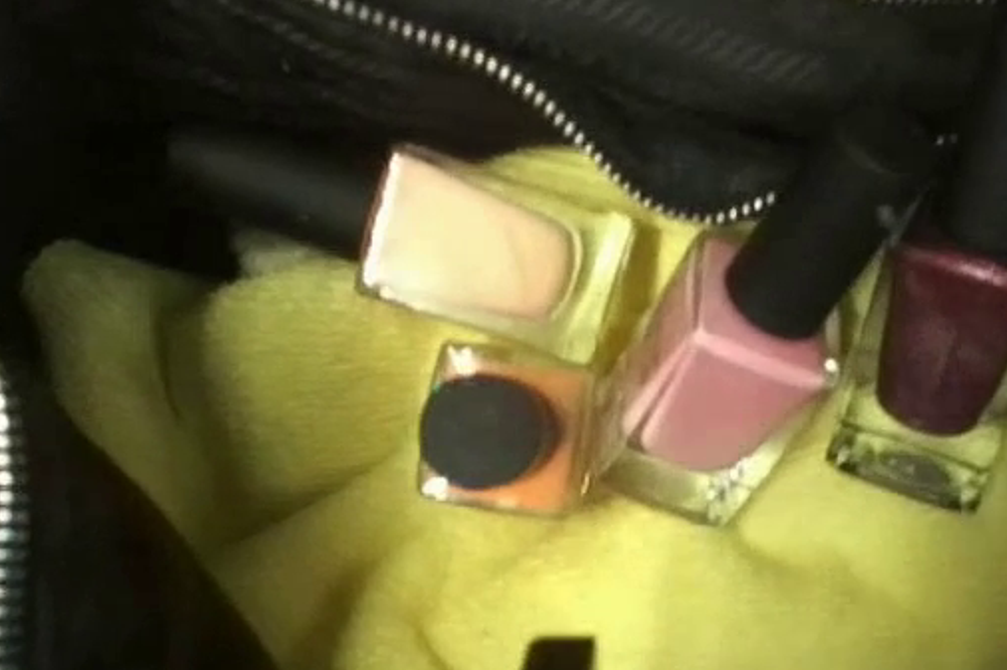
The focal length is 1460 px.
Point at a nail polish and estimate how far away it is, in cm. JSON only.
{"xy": [729, 370], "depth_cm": 23.4}
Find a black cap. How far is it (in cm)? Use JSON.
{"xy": [842, 201], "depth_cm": 21.7}
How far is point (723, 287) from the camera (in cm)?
23.6
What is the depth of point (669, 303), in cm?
24.5
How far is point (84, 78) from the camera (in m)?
0.227
